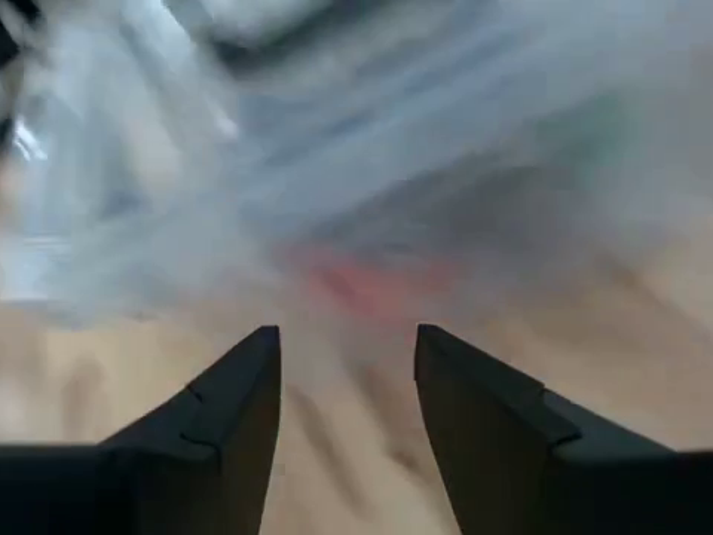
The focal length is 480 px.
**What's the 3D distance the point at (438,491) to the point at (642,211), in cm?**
15.5 cm

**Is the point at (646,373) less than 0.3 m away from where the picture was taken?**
yep

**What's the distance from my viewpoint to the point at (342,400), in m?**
0.239 m

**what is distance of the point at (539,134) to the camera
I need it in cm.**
27.0 cm

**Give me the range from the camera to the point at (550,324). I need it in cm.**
22.2 cm

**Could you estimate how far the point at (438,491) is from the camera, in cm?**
20.6 cm

